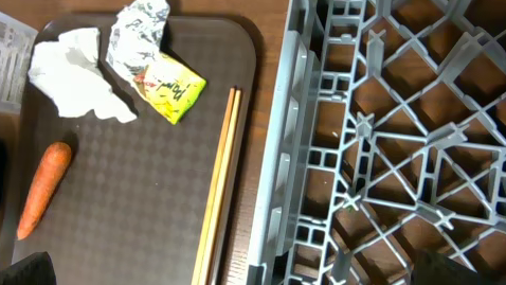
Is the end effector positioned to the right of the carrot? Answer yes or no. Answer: Yes
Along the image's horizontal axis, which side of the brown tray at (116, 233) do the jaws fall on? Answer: Right
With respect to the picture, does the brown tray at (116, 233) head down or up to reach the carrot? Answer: Up
